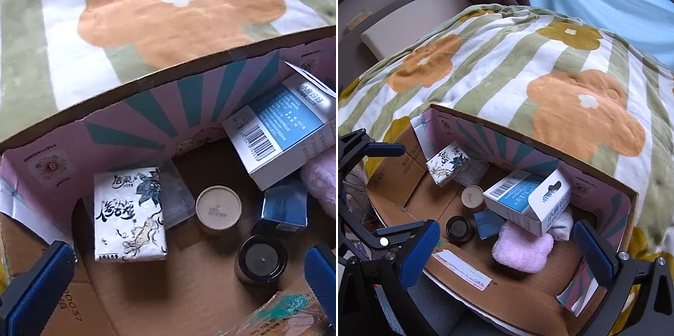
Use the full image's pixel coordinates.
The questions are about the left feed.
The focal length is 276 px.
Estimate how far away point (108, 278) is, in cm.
20.7
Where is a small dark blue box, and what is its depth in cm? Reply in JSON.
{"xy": [283, 206], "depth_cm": 19.8}
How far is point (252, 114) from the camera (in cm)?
21.6
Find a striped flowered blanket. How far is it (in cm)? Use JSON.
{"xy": [56, 28], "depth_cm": 31.7}
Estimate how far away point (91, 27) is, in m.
0.318
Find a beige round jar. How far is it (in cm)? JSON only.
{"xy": [218, 207], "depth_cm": 21.3}
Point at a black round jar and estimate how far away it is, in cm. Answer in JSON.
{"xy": [260, 265], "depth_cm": 19.9}
